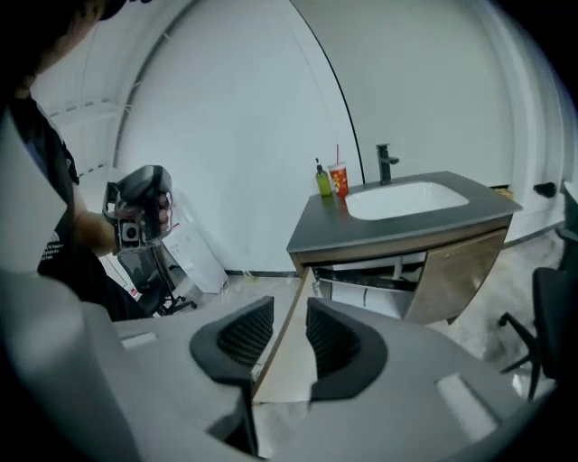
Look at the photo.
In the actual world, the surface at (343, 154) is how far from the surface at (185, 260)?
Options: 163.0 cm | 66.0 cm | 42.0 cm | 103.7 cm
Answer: 163.0 cm
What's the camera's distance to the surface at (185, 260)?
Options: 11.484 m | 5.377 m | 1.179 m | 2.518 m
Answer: 1.179 m
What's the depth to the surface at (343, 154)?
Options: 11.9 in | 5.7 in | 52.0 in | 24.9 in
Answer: 24.9 in
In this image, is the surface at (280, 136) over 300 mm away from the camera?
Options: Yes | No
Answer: Yes
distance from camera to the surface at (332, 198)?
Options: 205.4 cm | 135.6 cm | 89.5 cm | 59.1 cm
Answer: 59.1 cm
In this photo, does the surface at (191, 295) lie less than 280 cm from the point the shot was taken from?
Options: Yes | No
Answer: Yes
